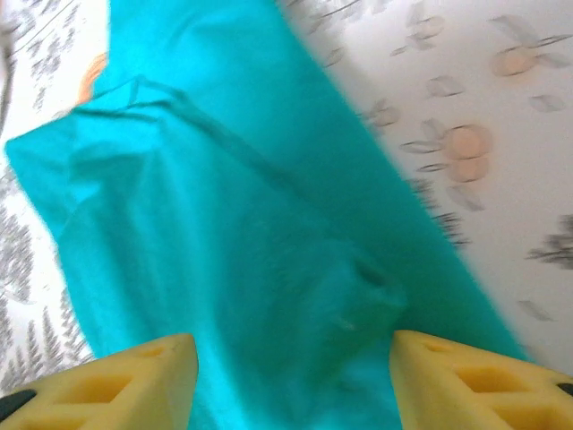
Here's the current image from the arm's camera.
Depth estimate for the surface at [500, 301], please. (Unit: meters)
0.091
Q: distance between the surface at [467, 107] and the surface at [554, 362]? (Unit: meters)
0.070
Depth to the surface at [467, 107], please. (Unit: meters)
0.098
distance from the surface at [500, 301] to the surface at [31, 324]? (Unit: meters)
0.235
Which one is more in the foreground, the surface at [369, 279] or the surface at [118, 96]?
surface at [369, 279]
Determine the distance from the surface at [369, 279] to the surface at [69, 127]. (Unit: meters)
0.174
